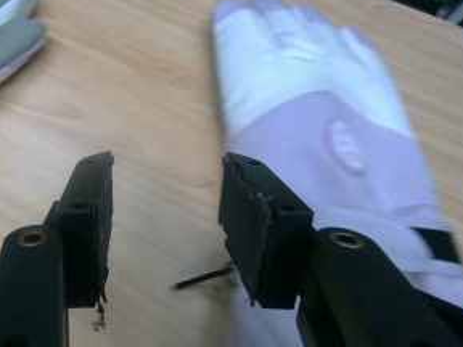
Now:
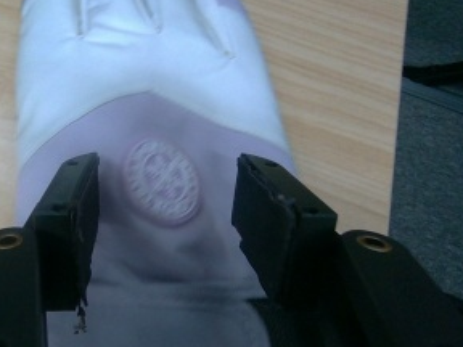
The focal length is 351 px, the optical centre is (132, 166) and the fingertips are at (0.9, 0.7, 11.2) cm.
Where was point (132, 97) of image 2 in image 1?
[320, 93]
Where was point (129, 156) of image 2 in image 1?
[328, 127]
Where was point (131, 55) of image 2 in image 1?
[316, 67]
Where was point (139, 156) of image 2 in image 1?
[334, 128]
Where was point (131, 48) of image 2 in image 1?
[315, 63]
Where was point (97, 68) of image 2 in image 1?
[294, 72]
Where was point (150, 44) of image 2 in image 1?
[326, 62]
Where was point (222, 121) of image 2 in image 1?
[377, 117]
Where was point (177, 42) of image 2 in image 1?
[342, 63]
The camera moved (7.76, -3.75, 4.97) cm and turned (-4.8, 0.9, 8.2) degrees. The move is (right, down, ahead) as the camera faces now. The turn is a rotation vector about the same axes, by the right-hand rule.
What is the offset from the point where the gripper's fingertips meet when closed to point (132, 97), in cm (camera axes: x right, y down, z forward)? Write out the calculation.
In image 1: (320, 93)
Lens distortion: small
Without the rotation = (320, 93) rotated by (4.8, -0.9, -8.2) degrees = (303, 36)
Parallax in x = 303 − 132 = 171 px
Pixels from centre = 303 − 132 = 171 px
Depth = (focal length × move right − pixels from centre × move ahead) ÷ parallax = (351 × 7.76 − 171 × 4.97) ÷ 171 = (2723.76 − 849.87) ÷ 171 = 1873.89 ÷ 171 = 11.0 cm
Right of the camera = (x − centre x) × depth ÷ focal length = (132 − 132) × 11.0 ÷ 351 = 0.0 cm
Down from the camera = (y − centre y) × depth ÷ focal length = (97 − 166) × 11.0 ÷ 351 = -2.2 cm
From the fingertips = (right, down, depth) − fingertips = (0.0, -2.2, 11.0) − (0.9, 0.7, 11.2) = (-0.9, -2.9, -0.2) cm
Between the fingers? no
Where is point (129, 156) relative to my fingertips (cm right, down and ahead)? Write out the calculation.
In image 1: (328, 127)
Lens distortion: small
Without the rotation = (328, 127) rotated by (4.8, -0.9, -8.2) degrees = (314, 70)
Parallax in x = 314 − 129 = 185 px
Pixels from centre = 314 − 132 = 182 px
Depth = (focal length × move right − pixels from centre × move ahead) ÷ parallax = (351 × 7.76 − 182 × 4.97) ÷ 185 = (2723.76 − 904.54) ÷ 185 = 1819.22 ÷ 185 = 9.8 cm
Right of the camera = (x − centre x) × depth ÷ focal length = (129 − 132) × 9.8 ÷ 351 = -0.1 cm
Down from the camera = (y − centre y) × depth ÷ focal length = (156 − 166) × 9.8 ÷ 351 = -0.3 cm
From the fingertips = (right, down, depth) − fingertips = (-0.1, -0.3, 9.8) − (0.9, 0.7, 11.2) = (-1.0, -1.0, -1.4) cm
Between the fingers? maybe
